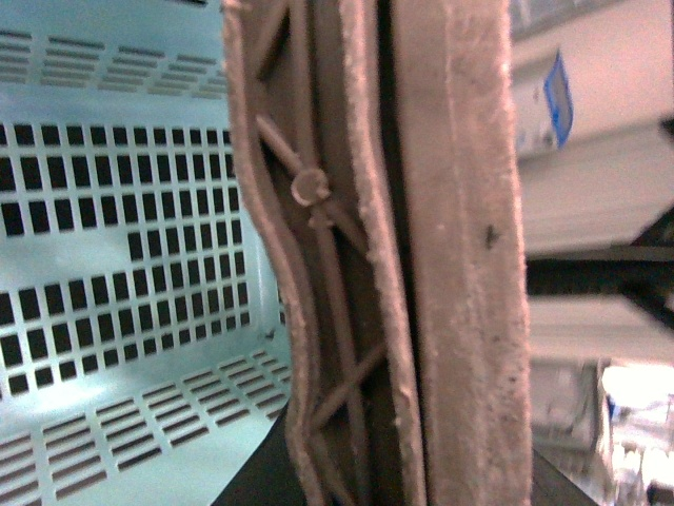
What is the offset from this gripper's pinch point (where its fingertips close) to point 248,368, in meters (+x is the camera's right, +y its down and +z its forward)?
(-0.079, 0.066, 0.230)

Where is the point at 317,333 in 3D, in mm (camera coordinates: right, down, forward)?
(-4, 14, 78)

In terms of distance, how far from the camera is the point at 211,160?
32.1 centimetres

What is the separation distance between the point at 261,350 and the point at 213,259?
8.6 cm

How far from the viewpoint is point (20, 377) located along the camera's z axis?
26.4cm

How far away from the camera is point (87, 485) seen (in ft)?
0.740

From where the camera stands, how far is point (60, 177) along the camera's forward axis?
259 millimetres

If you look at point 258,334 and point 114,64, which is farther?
point 258,334

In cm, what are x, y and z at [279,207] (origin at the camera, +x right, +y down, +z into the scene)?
(-1.1, -0.9, 7.8)

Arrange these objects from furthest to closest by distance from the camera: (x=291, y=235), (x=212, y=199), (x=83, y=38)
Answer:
(x=212, y=199) > (x=83, y=38) > (x=291, y=235)

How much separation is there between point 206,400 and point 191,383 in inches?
1.03

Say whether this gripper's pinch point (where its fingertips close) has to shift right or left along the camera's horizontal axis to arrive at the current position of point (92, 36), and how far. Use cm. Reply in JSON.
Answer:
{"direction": "left", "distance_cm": 12.4}

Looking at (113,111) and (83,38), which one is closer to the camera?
(83,38)

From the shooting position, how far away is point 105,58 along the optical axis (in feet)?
0.725

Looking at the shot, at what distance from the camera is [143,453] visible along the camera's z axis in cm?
24.7

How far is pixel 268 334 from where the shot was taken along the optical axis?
365mm

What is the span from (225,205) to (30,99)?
0.456 feet

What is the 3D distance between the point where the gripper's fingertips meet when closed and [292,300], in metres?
0.033

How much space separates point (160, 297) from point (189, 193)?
0.266 ft

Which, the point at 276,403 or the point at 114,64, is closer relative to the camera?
the point at 114,64

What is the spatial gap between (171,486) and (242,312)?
15.0 cm

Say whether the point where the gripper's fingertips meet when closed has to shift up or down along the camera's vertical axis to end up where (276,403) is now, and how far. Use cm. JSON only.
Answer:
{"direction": "down", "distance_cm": 7.9}

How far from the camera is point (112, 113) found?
0.270 meters

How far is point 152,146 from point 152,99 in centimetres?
3.1

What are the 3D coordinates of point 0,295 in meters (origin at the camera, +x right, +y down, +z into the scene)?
(-0.205, 0.023, 0.253)

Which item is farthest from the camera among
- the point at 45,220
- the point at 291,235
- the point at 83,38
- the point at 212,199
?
the point at 212,199

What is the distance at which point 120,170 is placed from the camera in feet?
0.920
